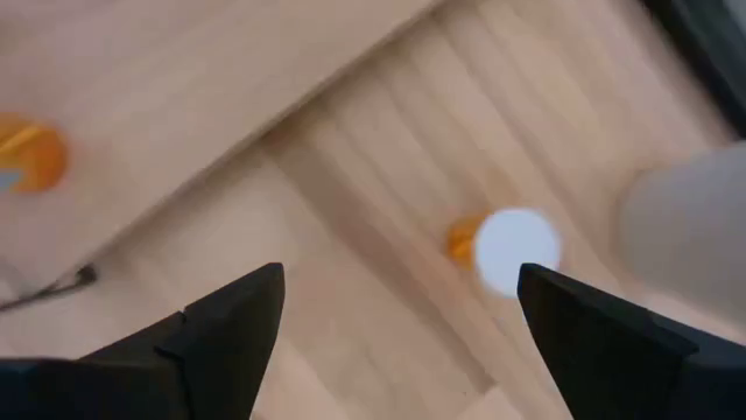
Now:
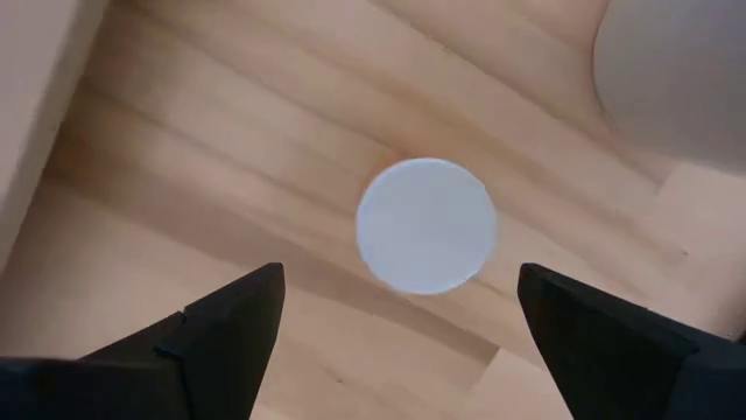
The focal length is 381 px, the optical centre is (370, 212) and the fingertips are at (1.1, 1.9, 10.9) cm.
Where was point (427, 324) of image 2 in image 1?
[450, 340]
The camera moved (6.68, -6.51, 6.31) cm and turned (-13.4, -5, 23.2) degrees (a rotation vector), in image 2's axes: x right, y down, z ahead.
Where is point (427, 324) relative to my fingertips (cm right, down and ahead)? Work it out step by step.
Match in image 1: (450, 340)
Lens distortion: small
Corrected for the turn = (450, 340) rotated by (13.4, 5, -23.2) degrees = (507, 204)
Disparity in y = 204 - 324 = -120 px
Pixels from centre = 204 - 212 = -8 px
Depth = (focal length * move down - pixels from centre * move ahead) / disparity = (381 * (-6.51) - (-8) * 6.31) / (-120) = (-2480.31 - (-50.48)) / (-120) = -2429.83 / (-120) = 20.2 cm
Right of the camera = (x - centre x) * depth / focal length = (427 - 370) * 20.2 / 381 = 3.0 cm
Down from the camera = (y - centre y) * depth / focal length = (324 - 212) * 20.2 / 381 = 5.9 cm
From the fingertips = (right, down, depth) - fingertips = (3.0, 5.9, 20.2) - (1.1, 1.9, 10.9) = (1.9, 4.0, 9.3) cm
Would closing now pinch that exact spot? no
